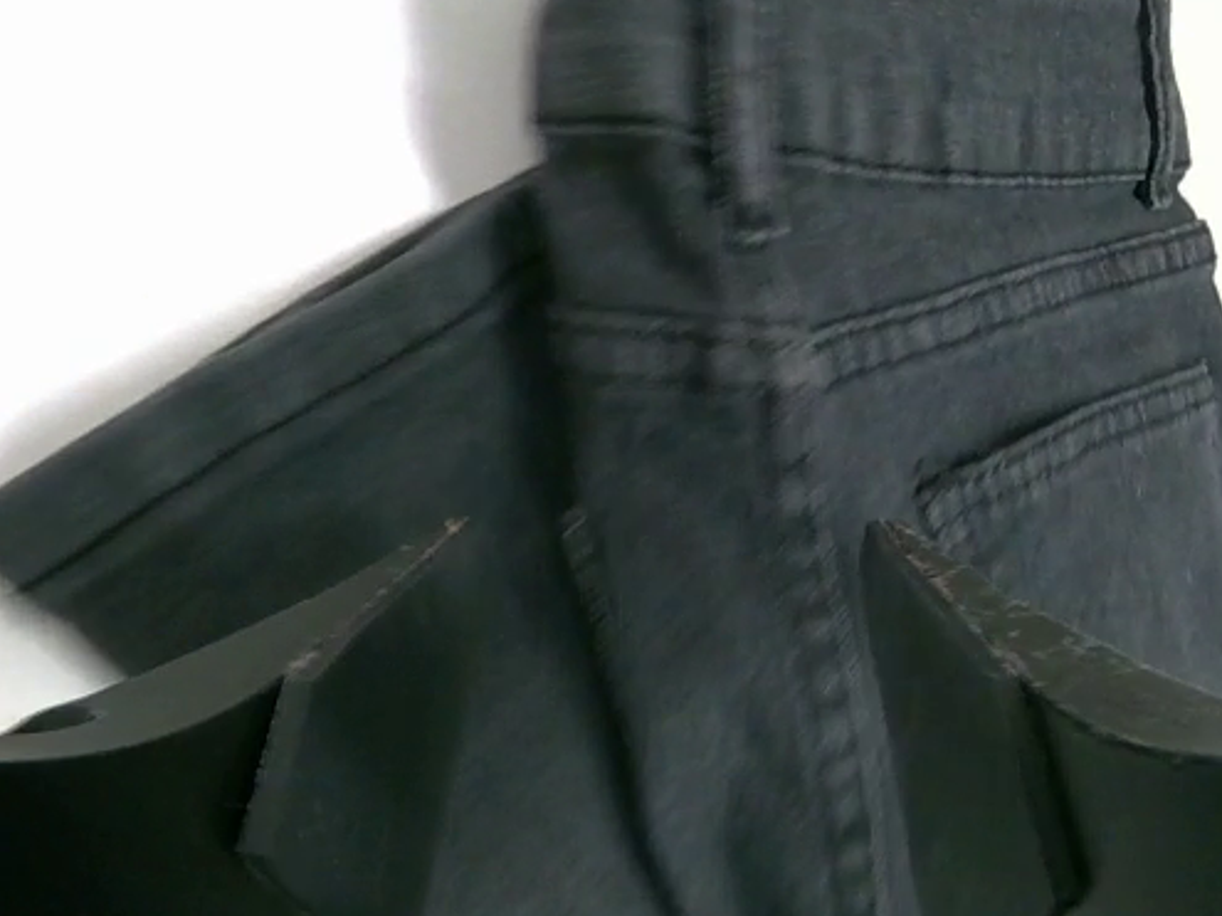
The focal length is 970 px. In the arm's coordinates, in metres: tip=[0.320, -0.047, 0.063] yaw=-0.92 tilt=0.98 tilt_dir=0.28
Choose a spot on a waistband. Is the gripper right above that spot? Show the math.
Waistband: at (857, 20)
Where the gripper would land: (614, 523)
Error right in the picture ≈ 0.046 m
Error up in the picture ≈ 0.093 m
Picture right, in the arm's axes = (cos(yaw), sin(yaw)) = (cos(-0.92), sin(-0.92)) = (0.606, -0.796)
Picture up, in the arm's axes = (-sin(yaw), cos(yaw)) = (0.796, 0.606)
Move = error right × picture right + error up × picture up = 0.046 × (0.606, -0.796) + 0.093 × (0.796, 0.606) = (0.102, 0.020) m
Target = tip + move = (0.320, -0.047) + (0.102, 0.020) = (0.422, -0.027) m
Length of the move = √(0.102² + 0.020²) = 0.104 m
Lined up (within 0.02 m)? 0.104 ≥ 0.02, so no
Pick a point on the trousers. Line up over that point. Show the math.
Trousers: at (852, 255)
Where the gripper would land: (614, 523)
Error right in the picture ≈ 0.045 m
Error up in the picture ≈ 0.049 m
Picture right, in the arm's axes = (cos(yaw), sin(yaw)) = (cos(-0.92), sin(-0.92)) = (0.606, -0.796)
Picture up, in the arm's axes = (-sin(yaw), cos(yaw)) = (0.796, 0.606)
Move = error right × picture right + error up × picture up = 0.045 × (0.606, -0.796) + 0.049 × (0.796, 0.606) = (0.066, -0.006) m
Target = tip + move = (0.320, -0.047) + (0.066, -0.006) = (0.386, -0.053) m
Length of the move = √(0.066² + (-0.006)²) = 0.066 m
Already lined up (within 0.02 m)? 0.066 ≥ 0.02, so no
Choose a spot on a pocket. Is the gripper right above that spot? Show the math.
Pocket: at (1099, 522)
Where the gripper would land: (614, 523)
Error right in the picture ≈ 0.118 m
Error up in the picture ≈ -0.005 m
Picture right, in the arm's axes = (cos(yaw), sin(yaw)) = (cos(-0.92), sin(-0.92)) = (0.606, -0.796)
Picture up, in the arm's axes = (-sin(yaw), cos(yaw)) = (0.796, 0.606)
Move = error right × picture right + error up × picture up = 0.118 × (0.606, -0.796) + (-0.005) × (0.796, 0.606) = (0.068, -0.097) m
Target = tip + move = (0.320, -0.047) + (0.068, -0.097) = (0.388, -0.144) m
Length of the move = √(0.068² + (-0.097)²) = 0.118 m
Lined up (within 0.02 m)? 0.118 ≥ 0.02, so no
